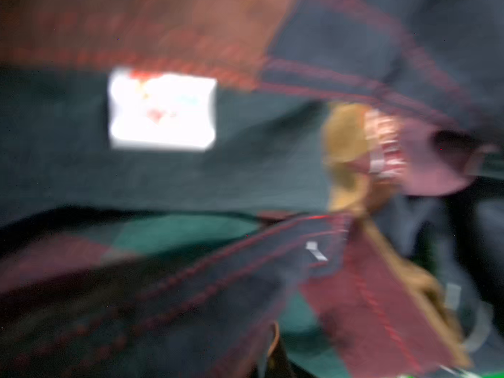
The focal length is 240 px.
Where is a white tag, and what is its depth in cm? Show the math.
Location: (160, 105)
Endpoints: (109, 107), (213, 111)
Span in the image = √((213 − 109)² + (111 − 107)²) = 104 px
Physical span ≈ 2.2 cm
Depth = focal length × physical span ÷ span in the image = 240 × 2.2 ÷ 104 = 5.1 cm
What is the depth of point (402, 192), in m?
0.109
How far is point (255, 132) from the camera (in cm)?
6.7
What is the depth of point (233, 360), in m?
0.066
